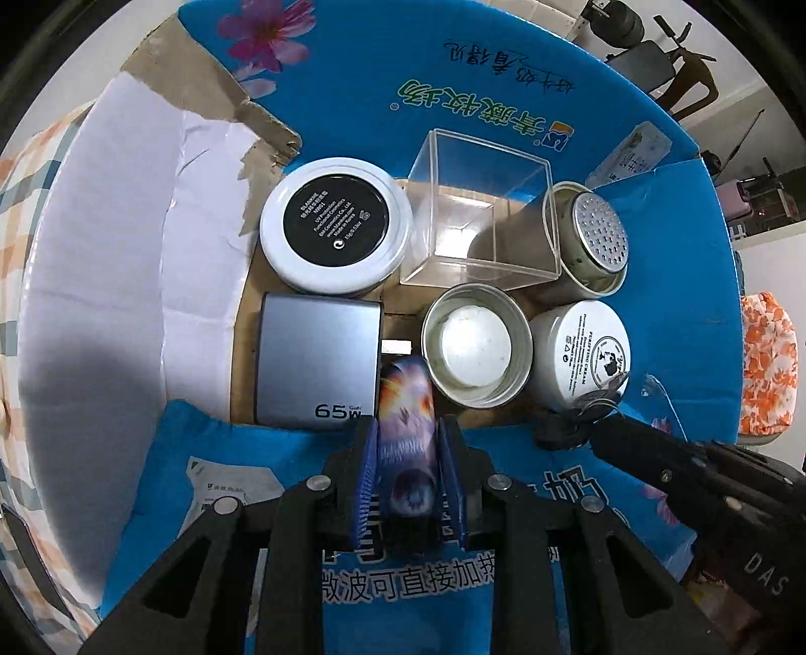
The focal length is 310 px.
Which one is deeper in the image, the grey charger or the open tin lid?
Answer:
open tin lid
the grey charger broader than 2 centimeters
Answer:
Yep.
The round white compact is how far from the camera? I need it in cm. Number only.
Answer:
12.7
